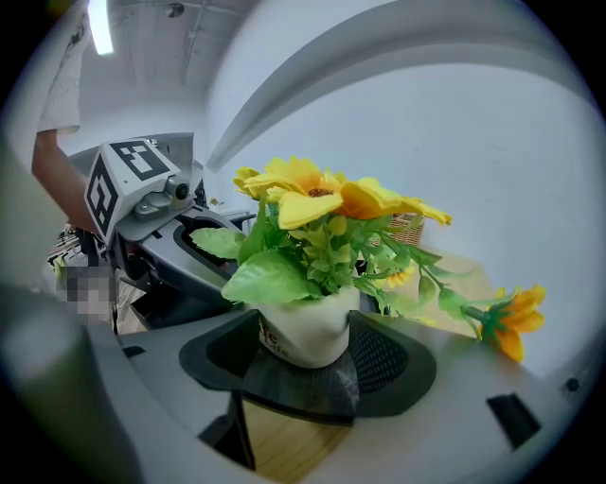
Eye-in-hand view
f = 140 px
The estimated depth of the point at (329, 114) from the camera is 47 centimetres.
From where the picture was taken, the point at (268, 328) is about 11 centimetres away.
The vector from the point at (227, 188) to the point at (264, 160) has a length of 115 centimetres.
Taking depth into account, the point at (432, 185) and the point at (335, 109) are 46 centimetres apart.
